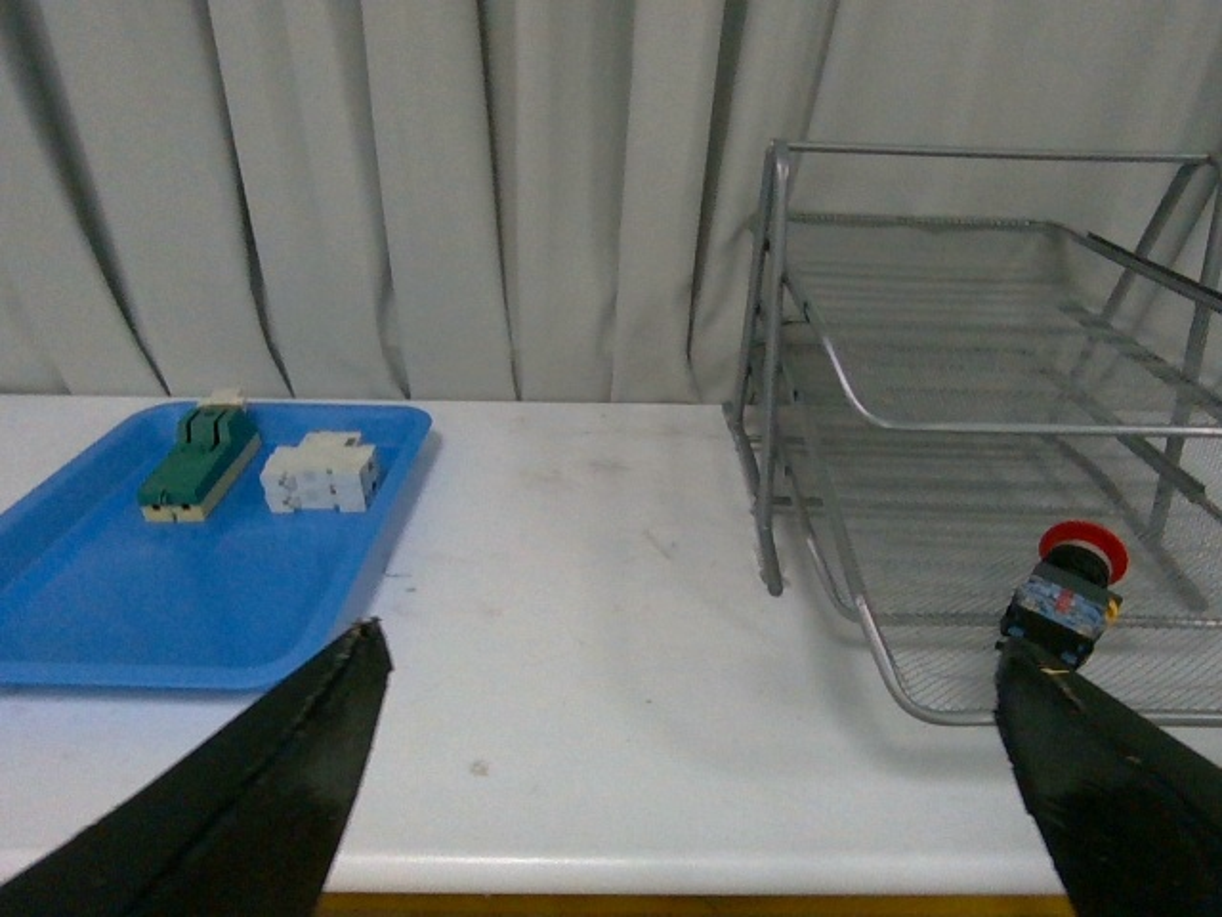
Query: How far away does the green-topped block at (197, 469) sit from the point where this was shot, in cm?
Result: 57.6 centimetres
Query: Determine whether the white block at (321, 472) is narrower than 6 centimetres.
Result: no
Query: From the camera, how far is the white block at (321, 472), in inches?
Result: 22.2 inches
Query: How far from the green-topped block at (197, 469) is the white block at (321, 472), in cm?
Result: 10.1 centimetres
